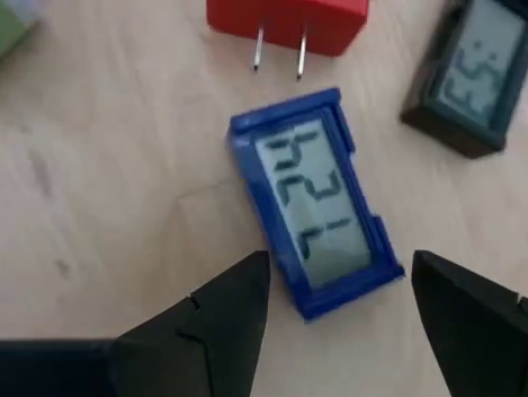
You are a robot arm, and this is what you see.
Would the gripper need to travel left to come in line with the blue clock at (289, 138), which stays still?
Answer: yes
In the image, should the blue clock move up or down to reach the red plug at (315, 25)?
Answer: up
